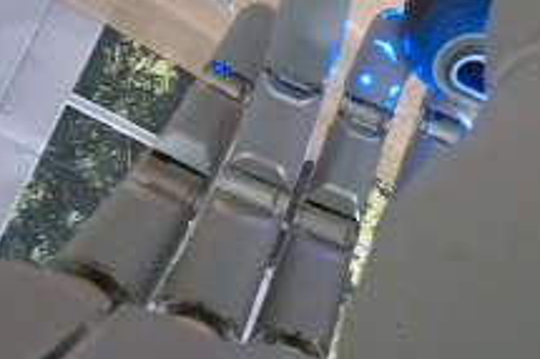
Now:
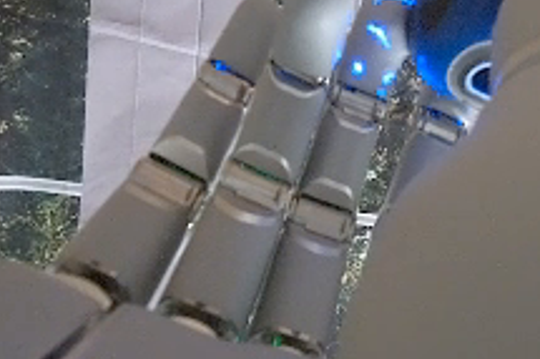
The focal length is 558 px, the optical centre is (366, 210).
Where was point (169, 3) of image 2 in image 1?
out of view
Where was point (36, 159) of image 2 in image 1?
out of view
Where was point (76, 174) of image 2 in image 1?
out of view
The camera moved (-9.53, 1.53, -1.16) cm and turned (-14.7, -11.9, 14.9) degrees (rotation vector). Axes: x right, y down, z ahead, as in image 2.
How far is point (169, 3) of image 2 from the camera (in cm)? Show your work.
Match in image 1: out of view, so can't triangulate
Depth ≈ 57.0 cm
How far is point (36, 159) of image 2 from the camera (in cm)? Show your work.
Match in image 1: out of view, so can't triangulate
Depth ≈ 56.5 cm
